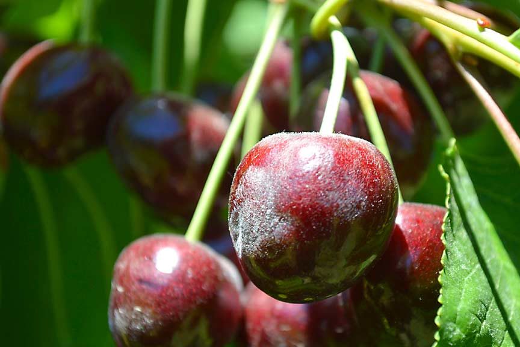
Does the dark red cherry seen at 311,213 have a width larger than 10 mm? Yes or no?
Answer: Yes.
Where along the depth axis is the dark red cherry seen at 311,213, counting from the camera? [millimeters] Use a full sentence.
Answer: From the lens, the dark red cherry seen at 311,213 is about 162 mm away.
